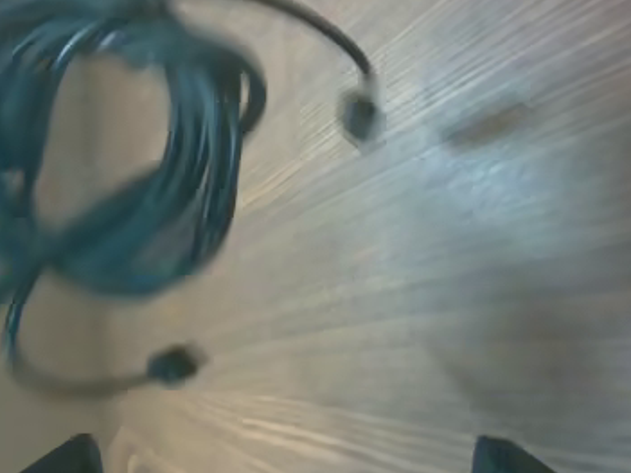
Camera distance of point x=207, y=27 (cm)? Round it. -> 44cm
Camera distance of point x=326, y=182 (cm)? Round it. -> 30cm
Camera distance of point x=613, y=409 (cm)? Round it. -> 17cm
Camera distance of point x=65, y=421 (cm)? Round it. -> 77cm
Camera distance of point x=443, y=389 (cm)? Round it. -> 23cm
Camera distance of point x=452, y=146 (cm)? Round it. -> 22cm
